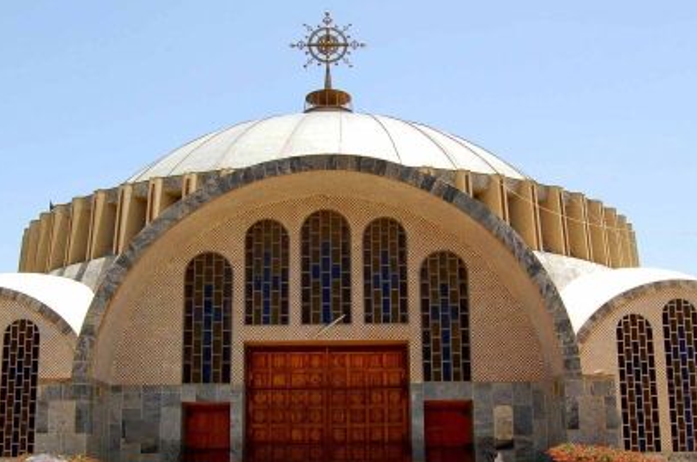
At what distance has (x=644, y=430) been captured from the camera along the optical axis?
20.8 meters

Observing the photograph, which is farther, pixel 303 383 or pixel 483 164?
pixel 483 164

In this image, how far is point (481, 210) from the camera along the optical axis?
20988mm

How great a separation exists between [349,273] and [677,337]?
22.6 feet

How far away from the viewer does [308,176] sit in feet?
70.4

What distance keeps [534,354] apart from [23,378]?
10.6m

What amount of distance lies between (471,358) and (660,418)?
3.95 meters

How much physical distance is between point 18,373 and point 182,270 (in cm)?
400

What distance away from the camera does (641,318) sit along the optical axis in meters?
21.3

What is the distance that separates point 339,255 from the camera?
22.1m

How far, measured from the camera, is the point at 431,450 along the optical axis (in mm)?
21524

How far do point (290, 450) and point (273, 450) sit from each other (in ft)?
1.18

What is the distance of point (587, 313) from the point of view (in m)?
21.4

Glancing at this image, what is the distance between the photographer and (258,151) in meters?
27.2

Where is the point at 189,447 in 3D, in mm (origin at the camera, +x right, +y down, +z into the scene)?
(-3318, 4518, 21320)

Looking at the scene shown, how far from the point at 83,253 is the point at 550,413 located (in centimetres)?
1274

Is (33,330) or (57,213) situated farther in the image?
(57,213)

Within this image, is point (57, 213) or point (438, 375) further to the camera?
point (57, 213)

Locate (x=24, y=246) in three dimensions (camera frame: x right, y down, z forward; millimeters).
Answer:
(-9385, 444, 29661)

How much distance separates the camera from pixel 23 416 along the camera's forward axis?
812 inches

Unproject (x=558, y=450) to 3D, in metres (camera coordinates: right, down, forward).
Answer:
(3.69, 3.86, 18.11)
